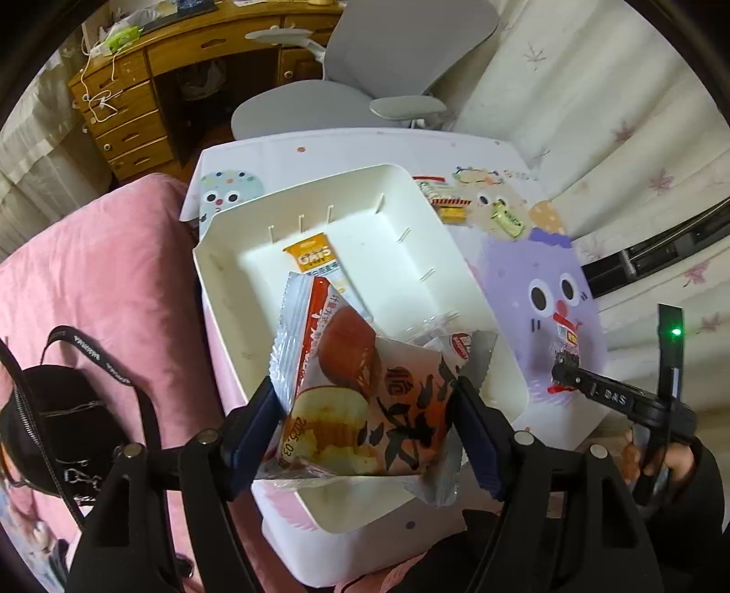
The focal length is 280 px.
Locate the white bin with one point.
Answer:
(219,292)

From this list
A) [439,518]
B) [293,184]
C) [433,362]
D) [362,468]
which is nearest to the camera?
[362,468]

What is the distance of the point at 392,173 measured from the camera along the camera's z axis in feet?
0.991

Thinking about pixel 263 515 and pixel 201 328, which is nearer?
pixel 263 515

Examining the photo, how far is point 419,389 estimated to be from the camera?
3.98 inches

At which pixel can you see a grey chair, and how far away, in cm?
(347,91), 72.9 cm

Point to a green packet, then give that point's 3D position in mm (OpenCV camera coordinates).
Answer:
(507, 219), at (242, -152, 413)

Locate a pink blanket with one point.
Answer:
(101,274)

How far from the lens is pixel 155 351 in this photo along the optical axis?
376 millimetres

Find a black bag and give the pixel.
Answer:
(50, 420)

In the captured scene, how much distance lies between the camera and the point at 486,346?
133 millimetres

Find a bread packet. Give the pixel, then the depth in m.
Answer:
(347, 351), 0.099 m

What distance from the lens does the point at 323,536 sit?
0.247m

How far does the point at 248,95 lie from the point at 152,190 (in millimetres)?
1084

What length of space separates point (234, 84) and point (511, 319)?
1573 mm

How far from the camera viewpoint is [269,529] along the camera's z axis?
0.242m

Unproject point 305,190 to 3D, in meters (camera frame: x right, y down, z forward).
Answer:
(-0.061, -0.124, 0.271)

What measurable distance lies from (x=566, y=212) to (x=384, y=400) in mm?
609

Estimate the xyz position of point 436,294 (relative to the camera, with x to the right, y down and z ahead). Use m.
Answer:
(0.090, -0.019, 0.339)

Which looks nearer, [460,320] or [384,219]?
[460,320]

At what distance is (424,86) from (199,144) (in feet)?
3.875

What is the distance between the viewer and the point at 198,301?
21.40 inches

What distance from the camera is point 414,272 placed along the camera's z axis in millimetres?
357
